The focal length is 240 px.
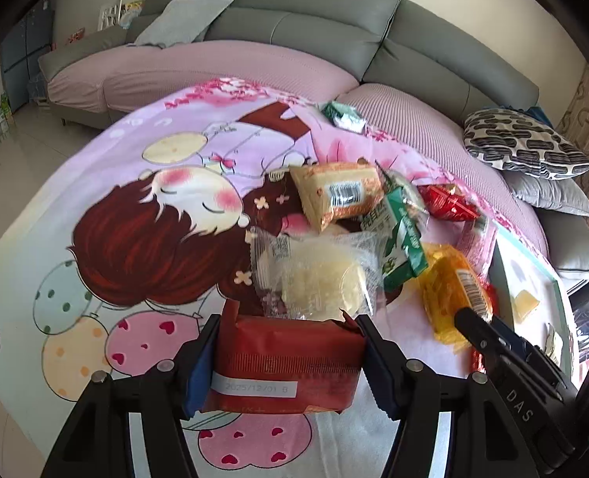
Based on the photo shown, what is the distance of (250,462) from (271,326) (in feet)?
0.321

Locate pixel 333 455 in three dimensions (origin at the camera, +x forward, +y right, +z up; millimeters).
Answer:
(104, 26, -136)

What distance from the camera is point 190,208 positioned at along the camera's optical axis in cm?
18.4

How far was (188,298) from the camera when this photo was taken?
0.474 ft

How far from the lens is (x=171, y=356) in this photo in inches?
4.73

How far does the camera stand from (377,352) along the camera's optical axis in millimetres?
81

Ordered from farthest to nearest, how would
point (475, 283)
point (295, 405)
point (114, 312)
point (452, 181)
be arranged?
point (452, 181) > point (475, 283) > point (114, 312) > point (295, 405)

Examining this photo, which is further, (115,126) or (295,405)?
(115,126)

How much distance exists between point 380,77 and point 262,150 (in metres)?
0.843

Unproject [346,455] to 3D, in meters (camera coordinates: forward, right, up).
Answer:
(0.105, 0.035, -0.138)

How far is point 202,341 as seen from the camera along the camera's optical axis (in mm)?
83

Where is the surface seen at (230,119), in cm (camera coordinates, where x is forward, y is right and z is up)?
(26.3, -7.8, 14.8)

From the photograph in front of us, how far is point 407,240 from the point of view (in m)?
0.173

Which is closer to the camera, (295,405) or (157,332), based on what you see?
(295,405)

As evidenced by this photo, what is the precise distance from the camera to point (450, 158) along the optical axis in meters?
0.421

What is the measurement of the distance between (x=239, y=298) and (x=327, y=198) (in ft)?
0.343

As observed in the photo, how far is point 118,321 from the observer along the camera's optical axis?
11.7cm

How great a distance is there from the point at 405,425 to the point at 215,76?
0.633 metres

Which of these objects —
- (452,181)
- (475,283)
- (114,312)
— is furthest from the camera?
(452,181)

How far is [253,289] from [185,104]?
0.278m

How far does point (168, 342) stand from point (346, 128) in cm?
34.9

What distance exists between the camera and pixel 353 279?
0.448 feet

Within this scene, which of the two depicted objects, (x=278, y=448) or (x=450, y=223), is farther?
(x=450, y=223)
